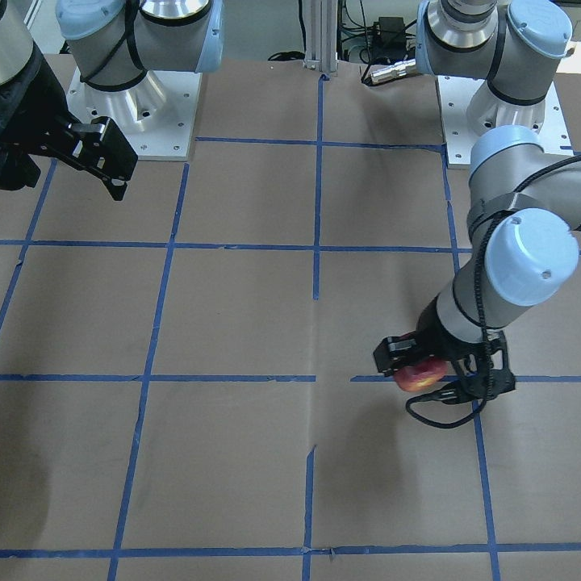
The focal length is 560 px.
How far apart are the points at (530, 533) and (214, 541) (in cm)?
42.2
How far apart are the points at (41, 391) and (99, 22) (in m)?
0.578
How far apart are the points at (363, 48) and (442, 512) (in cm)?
193.0
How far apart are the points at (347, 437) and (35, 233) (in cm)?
63.6
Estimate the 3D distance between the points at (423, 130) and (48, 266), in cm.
72.9
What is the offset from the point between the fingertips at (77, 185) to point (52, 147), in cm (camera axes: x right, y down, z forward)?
2.1, -1.6, -8.8
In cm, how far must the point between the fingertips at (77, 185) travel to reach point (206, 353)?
35.7
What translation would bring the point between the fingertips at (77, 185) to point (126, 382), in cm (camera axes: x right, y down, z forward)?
-5.7, 24.4, 25.8
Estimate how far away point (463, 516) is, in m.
0.768
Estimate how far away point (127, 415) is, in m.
0.810
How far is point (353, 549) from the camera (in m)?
0.739
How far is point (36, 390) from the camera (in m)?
0.828
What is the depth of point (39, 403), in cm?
81.4
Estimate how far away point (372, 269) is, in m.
0.953
